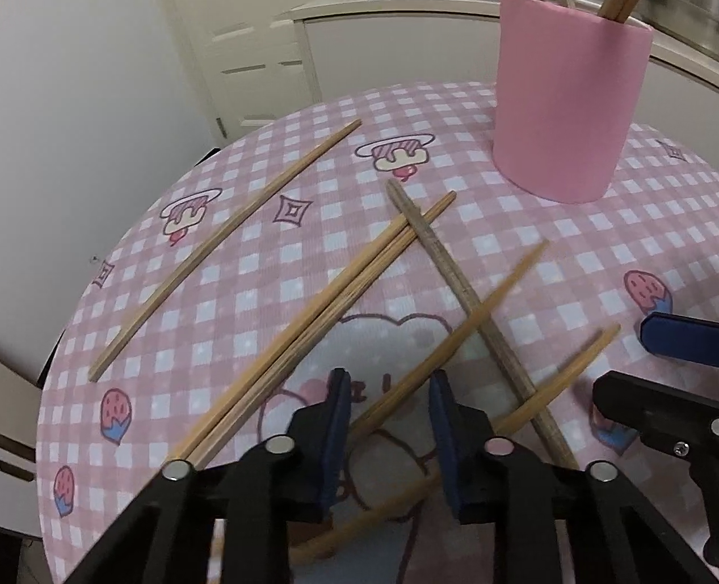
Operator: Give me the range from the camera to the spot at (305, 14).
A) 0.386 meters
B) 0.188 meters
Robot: A) 0.386 meters
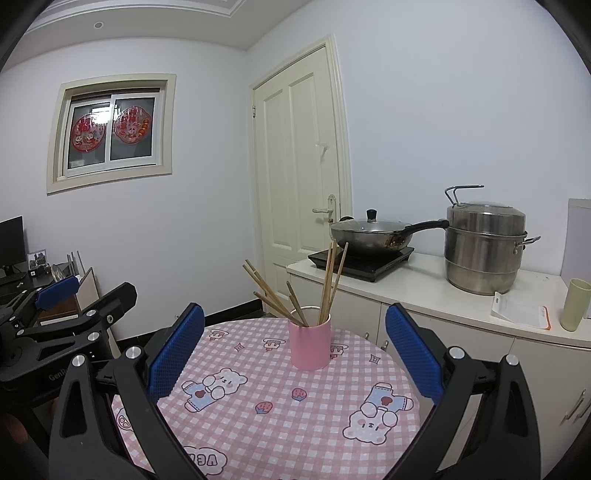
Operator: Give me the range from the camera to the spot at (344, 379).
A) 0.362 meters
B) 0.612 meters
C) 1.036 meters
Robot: A) 0.362 meters
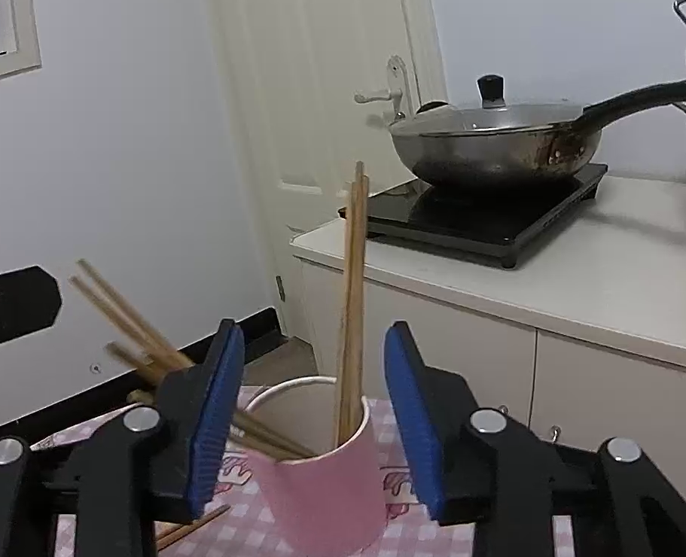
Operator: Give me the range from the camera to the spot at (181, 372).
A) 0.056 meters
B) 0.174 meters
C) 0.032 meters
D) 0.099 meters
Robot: D) 0.099 meters
